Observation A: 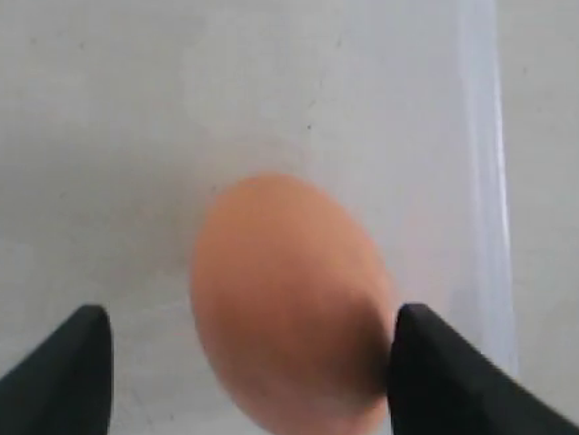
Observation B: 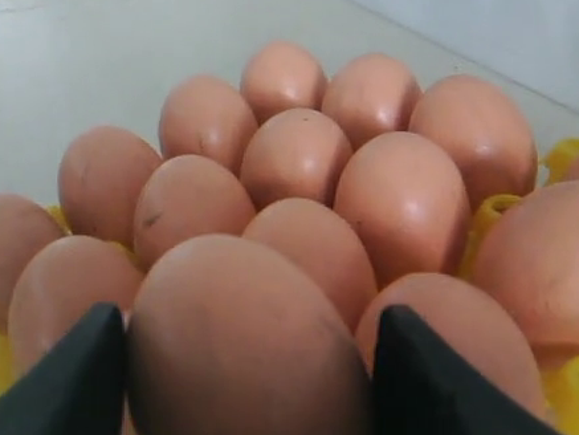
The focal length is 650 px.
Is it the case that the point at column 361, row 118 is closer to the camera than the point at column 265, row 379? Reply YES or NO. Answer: NO
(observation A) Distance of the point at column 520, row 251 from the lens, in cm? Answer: 17.8
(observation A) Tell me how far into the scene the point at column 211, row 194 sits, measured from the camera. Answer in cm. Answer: 15.9
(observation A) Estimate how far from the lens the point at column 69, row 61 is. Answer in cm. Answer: 14.4
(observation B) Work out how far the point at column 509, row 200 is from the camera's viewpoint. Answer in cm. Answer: 20.2
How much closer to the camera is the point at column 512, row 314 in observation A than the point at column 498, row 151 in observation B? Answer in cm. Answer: 3.7
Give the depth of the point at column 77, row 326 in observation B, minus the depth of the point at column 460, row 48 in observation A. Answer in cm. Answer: -5.5
